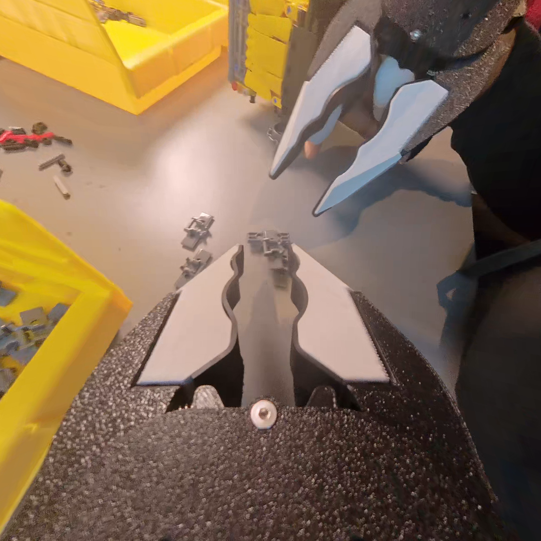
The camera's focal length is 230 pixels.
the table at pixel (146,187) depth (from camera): 21.6cm
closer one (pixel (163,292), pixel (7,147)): Pixel (163,292)
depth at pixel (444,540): 3.7cm
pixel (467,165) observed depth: 24.9cm
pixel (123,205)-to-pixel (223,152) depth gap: 4.8cm
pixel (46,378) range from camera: 9.9cm
